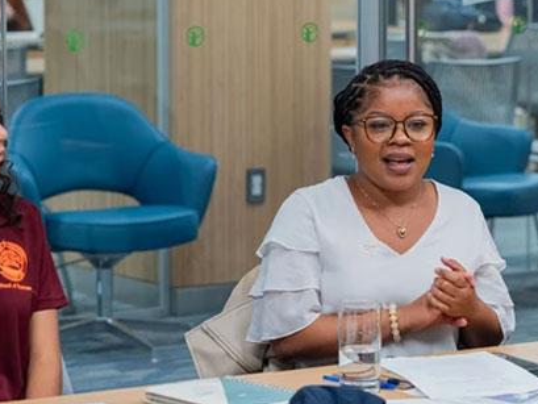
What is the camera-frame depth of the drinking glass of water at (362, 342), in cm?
298.8
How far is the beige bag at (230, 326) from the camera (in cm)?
346.3
